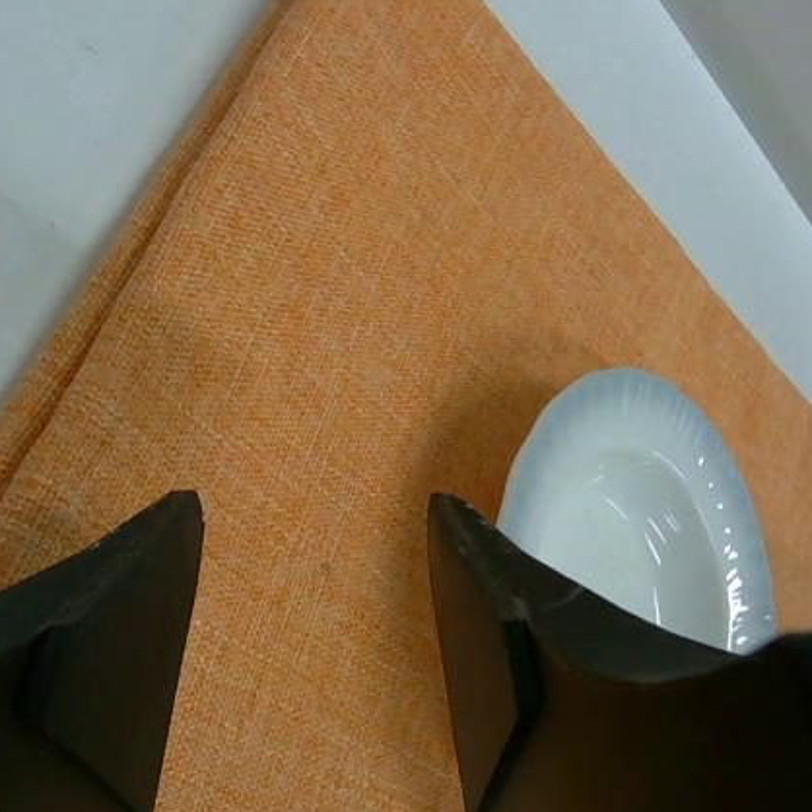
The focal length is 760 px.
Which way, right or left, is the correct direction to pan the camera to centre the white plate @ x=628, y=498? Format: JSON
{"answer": "right"}
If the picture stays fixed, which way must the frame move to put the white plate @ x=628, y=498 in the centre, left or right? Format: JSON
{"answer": "right"}
